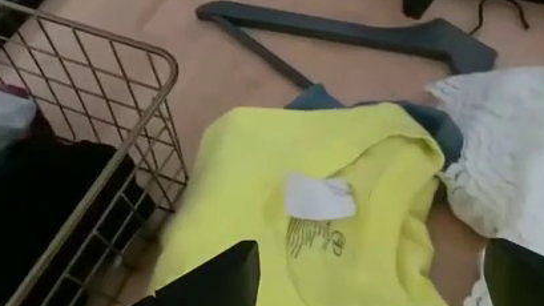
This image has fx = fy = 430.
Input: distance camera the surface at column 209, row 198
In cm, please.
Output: 29.4 centimeters.
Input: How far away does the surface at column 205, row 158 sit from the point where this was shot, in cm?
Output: 33.4 centimeters.
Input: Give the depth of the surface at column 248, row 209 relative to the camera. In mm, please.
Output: 282 millimeters.
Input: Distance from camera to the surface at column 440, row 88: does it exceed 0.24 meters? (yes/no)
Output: Yes.
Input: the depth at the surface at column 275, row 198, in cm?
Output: 28.5 centimeters.
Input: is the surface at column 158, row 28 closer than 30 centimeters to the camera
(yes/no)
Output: No.
